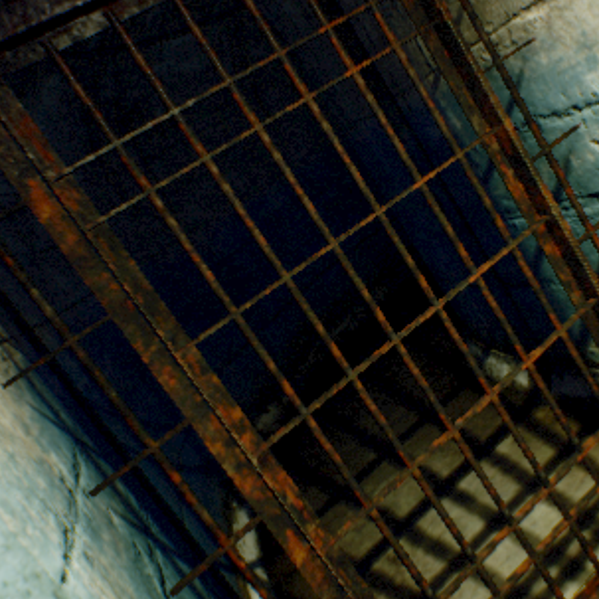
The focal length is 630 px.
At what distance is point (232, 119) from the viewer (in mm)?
5740

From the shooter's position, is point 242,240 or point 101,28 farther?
point 242,240

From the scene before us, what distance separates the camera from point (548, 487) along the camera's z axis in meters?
1.77

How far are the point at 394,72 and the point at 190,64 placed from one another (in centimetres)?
329

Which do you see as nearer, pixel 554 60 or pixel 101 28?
pixel 101 28

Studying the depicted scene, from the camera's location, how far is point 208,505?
11.4 feet

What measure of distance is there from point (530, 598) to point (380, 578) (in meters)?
0.73

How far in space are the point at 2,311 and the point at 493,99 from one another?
5.54ft

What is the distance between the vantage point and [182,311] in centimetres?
478

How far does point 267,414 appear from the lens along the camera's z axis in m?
4.99

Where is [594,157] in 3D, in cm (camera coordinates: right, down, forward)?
(95, -46, 191)

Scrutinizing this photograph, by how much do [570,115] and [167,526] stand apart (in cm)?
190

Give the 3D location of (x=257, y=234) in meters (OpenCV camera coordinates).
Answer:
(-0.09, -0.16, 1.52)

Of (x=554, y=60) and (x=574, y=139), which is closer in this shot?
(x=554, y=60)

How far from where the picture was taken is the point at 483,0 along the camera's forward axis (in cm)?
190

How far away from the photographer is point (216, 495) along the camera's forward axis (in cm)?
376

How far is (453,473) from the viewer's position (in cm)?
294

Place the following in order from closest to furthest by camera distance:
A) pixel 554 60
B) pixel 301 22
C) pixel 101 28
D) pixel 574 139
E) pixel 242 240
pixel 101 28 < pixel 554 60 < pixel 574 139 < pixel 301 22 < pixel 242 240

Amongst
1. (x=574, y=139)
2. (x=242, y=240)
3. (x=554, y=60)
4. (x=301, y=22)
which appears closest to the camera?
(x=554, y=60)

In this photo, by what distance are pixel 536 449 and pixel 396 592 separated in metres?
0.84

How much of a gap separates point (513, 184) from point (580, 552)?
1.26 meters

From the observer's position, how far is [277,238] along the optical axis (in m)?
5.79

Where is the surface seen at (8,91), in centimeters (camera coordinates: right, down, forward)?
(-61, -45, 141)
